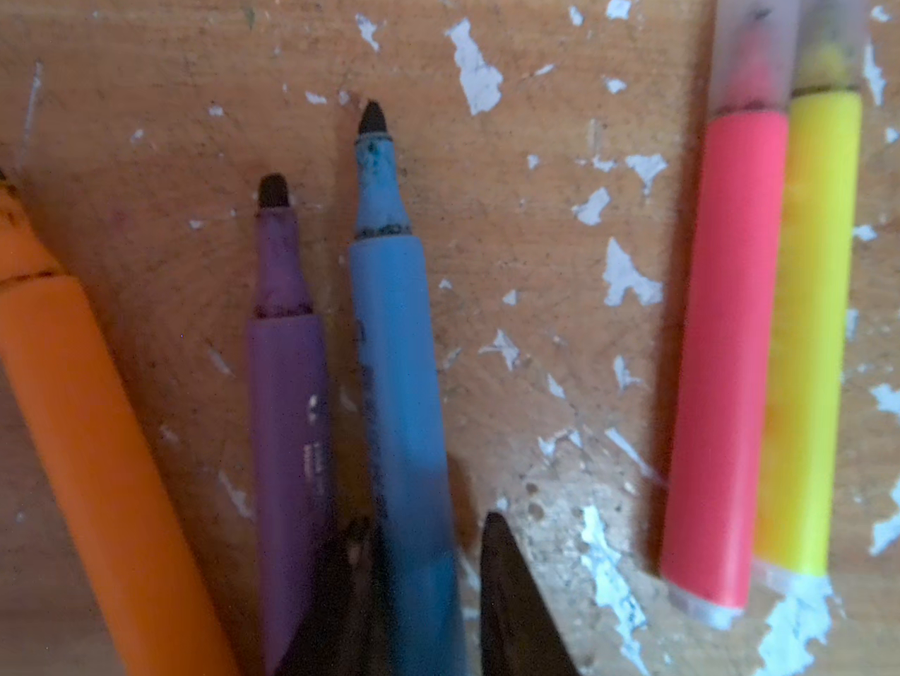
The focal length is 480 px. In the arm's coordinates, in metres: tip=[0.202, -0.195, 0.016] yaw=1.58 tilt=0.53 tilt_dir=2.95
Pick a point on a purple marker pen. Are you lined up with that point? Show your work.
Purple marker pen: pixel (290, 408)
Going straight down, the gripper lands at: (413, 545)
Gap right in the image ~ -0.023 m
Gap up in the image ~ 0.026 m
Image right, in the arm's axes = (cos(yaw), sin(yaw)) = (cos(1.58), sin(1.58)) = (-0.009, 1.000)
Image up, in the arm's axes = (-sin(yaw), cos(yaw)) = (-1.000, -0.009)
Move = gap right * image right + gap up * image up = -0.023 * (-0.009, 1.000) + 0.026 * (-1.000, -0.009) = (-0.026, -0.023) m
Goal = tip + move = (0.202, -0.195) + (-0.026, -0.023) = (0.176, -0.218) m
Distance to move = sqrt((-0.026)**2 + (-0.023)**2) = 0.035 m
Lined up (within 0.02 m)? 0.035 >= 0.02, so no
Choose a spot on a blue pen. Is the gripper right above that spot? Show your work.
Blue pen: pixel (403, 414)
Going straight down, the gripper lands at: (413, 545)
Gap right in the image ~ -0.003 m
Gap up in the image ~ 0.025 m
Image right, in the arm's axes = (cos(yaw), sin(yaw)) = (cos(1.58), sin(1.58)) = (-0.009, 1.000)
Image up, in the arm's axes = (-sin(yaw), cos(yaw)) = (-1.000, -0.009)
Move = gap right * image right + gap up * image up = -0.003 * (-0.009, 1.000) + 0.025 * (-1.000, -0.009) = (-0.025, -0.003) m
Goal = tip + move = (0.202, -0.195) + (-0.025, -0.003) = (0.177, -0.198) m
Distance to move = sqrt((-0.025)**2 + (-0.003)**2) = 0.025 m
Lined up (within 0.02 m)? 0.025 >= 0.02, so no
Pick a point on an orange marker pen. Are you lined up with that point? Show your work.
Orange marker pen: pixel (111, 496)
Going straight down, the gripper lands at: (413, 545)
Gap right in the image ~ -0.054 m
Gap up in the image ~ 0.012 m
Image right, in the arm's axes = (cos(yaw), sin(yaw)) = (cos(1.58), sin(1.58)) = (-0.009, 1.000)
Image up, in the arm's axes = (-sin(yaw), cos(yaw)) = (-1.000, -0.009)
Move = gap right * image right + gap up * image up = -0.054 * (-0.009, 1.000) + 0.012 * (-1.000, -0.009) = (-0.012, -0.054) m
Goal = tip + move = (0.202, -0.195) + (-0.012, -0.054) = (0.190, -0.249) m
Distance to move = sqrt((-0.012)**2 + (-0.054)**2) = 0.055 m
Lined up (within 0.02 m)? 0.055 >= 0.02, so no
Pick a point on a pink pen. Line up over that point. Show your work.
Pink pen: pixel (719, 417)
Going straight down, the gripper lands at: (413, 545)
Gap right in the image ~ 0.062 m
Gap up in the image ~ 0.022 m
Image right, in the arm's axes = (cos(yaw), sin(yaw)) = (cos(1.58), sin(1.58)) = (-0.009, 1.000)
Image up, in the arm's axes = (-sin(yaw), cos(yaw)) = (-1.000, -0.009)
Move = gap right * image right + gap up * image up = 0.062 * (-0.009, 1.000) + 0.022 * (-1.000, -0.009) = (-0.023, 0.062) m
Goal = tip + move = (0.202, -0.195) + (-0.023, 0.062) = (0.179, -0.133) m
Distance to move = sqrt((-0.023)**2 + 0.062**2) = 0.066 m
Lined up already (within 0.02 m)? 0.066 >= 0.02, so no
